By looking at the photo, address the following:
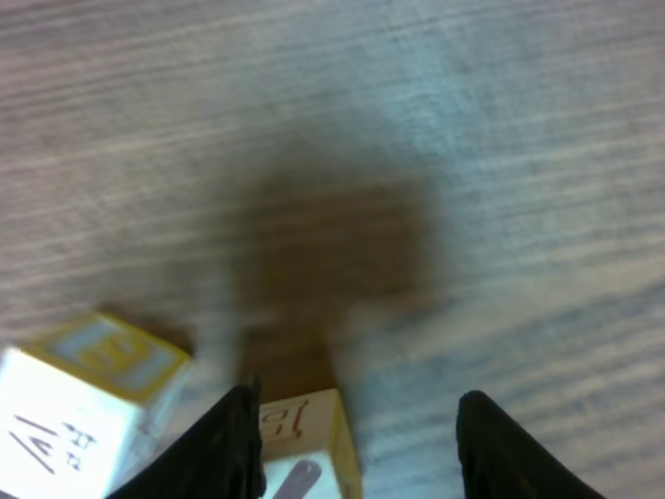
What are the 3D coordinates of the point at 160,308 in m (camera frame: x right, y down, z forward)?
(-0.046, 0.016, 0.125)

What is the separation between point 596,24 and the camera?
0.106 m

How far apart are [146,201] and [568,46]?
4.53 inches

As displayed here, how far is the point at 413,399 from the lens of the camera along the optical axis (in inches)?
4.80

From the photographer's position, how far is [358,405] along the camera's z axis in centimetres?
12.4

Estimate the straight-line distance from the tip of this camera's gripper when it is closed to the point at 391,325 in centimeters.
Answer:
3.0

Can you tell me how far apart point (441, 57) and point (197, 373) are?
0.105m

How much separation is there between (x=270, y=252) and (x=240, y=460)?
0.053 metres

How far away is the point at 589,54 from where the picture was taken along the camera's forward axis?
10.7cm

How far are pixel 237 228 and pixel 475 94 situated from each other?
0.230ft

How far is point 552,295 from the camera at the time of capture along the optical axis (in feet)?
0.378

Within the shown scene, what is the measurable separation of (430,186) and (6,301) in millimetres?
118

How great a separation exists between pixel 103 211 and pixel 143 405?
0.175 feet

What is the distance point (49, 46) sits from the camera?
4.68 inches

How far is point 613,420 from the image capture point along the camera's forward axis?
11.8 centimetres

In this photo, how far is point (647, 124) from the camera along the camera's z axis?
0.108 meters

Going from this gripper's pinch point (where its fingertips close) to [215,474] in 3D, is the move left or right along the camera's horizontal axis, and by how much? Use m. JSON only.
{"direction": "left", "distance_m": 0.026}

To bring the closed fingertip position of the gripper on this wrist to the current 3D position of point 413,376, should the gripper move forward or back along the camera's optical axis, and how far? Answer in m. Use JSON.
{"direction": "forward", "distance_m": 0.027}

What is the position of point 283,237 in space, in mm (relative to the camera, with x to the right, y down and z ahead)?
(-13, -3, 120)

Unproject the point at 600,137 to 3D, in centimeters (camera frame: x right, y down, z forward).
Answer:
(6.9, -2.9, 10.9)

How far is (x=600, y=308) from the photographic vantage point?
0.114 meters

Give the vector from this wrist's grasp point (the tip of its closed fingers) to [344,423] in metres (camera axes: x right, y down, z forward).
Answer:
(-0.005, 0.012, 0.027)
